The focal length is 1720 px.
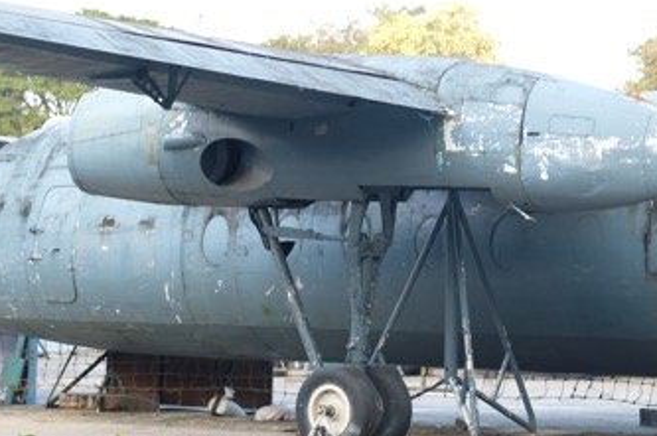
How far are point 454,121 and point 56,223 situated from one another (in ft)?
23.9

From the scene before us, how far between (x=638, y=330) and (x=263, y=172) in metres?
4.10

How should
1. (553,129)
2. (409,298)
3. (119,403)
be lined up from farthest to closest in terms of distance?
(119,403), (409,298), (553,129)

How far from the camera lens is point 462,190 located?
1668 centimetres

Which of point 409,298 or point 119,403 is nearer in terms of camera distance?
point 409,298

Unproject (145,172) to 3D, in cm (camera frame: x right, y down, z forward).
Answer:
(-181, -45, 1731)

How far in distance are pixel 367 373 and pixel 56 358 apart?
3551 centimetres

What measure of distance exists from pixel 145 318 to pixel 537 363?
195 inches

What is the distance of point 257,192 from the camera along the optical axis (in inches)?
672

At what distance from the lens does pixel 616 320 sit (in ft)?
56.9

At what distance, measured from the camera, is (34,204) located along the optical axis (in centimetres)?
2200

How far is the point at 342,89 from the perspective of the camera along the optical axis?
15.5 m

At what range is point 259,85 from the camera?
15.3 metres

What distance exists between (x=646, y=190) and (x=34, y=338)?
12200 millimetres

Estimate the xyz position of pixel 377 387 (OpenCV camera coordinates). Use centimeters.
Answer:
(48, 164, 1686)

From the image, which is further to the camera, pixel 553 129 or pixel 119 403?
pixel 119 403

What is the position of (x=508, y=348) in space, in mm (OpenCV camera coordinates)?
(1858, 1350, 17864)

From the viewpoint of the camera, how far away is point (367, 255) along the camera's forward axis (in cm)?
1702

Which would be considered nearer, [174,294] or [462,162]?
[462,162]

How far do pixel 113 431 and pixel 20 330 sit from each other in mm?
3429

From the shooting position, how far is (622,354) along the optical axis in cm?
1775

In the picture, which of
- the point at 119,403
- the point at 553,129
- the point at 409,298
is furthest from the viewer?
the point at 119,403

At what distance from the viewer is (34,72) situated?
1477cm
